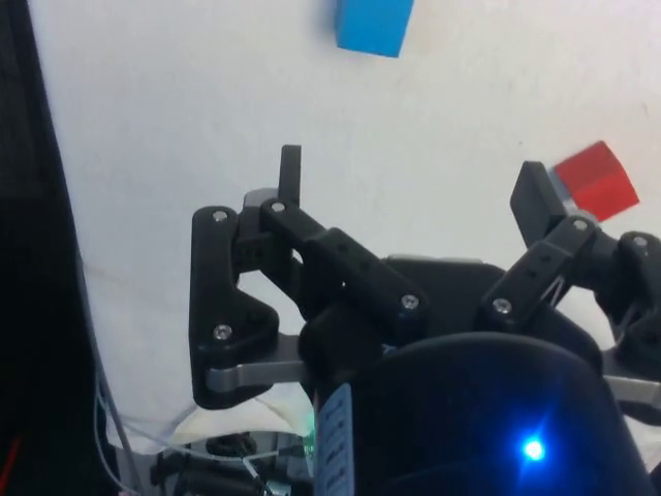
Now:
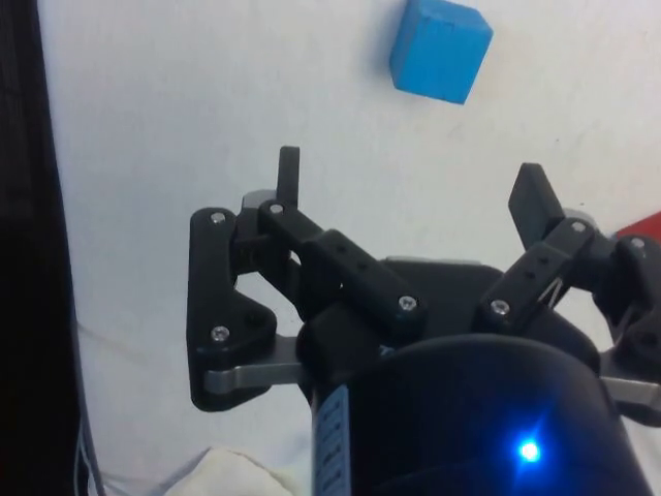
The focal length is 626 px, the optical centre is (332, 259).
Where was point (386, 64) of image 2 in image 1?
[331, 24]
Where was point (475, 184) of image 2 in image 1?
[421, 130]
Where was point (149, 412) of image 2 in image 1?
[156, 357]
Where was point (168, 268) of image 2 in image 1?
[160, 223]
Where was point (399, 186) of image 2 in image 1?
[354, 136]
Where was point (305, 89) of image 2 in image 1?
[261, 55]
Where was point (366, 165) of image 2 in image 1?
[323, 119]
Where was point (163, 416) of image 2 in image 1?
[169, 360]
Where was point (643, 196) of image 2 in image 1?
[571, 130]
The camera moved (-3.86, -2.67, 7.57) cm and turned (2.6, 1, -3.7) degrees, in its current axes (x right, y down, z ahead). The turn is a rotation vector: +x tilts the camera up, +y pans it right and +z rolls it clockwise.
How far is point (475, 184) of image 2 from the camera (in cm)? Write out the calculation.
In image 1: (421, 130)
Lens distortion: small
Corrected for the turn = (421, 130) rotated by (-2.6, -1, 3.7) degrees = (416, 165)
Parallax in x = 416 - 475 = -59 px
Pixels from centre = 416 - 332 = 84 px
Depth = (focal length * move right - pixels from centre * move ahead) / parallax = (626 * (-3.86) - 84 * 7.57) / (-59) = (-2416.36 - 635.88) / (-59) = -3052.24 / (-59) = 51.7 cm
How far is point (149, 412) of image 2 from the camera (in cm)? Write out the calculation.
In image 1: (156, 357)
Lens distortion: small
Corrected for the turn = (156, 357) rotated by (-2.6, -1, 3.7) degrees = (136, 375)
Parallax in y = 375 - 412 = -37 px
Pixels from centre = 375 - 259 = 116 px
Depth = (focal length * move down - pixels from centre * move ahead) / parallax = (626 * (-2.67) - 116 * 7.57) / (-37) = (-1671.42 - 878.12) / (-37) = -2549.54 / (-37) = 68.9 cm
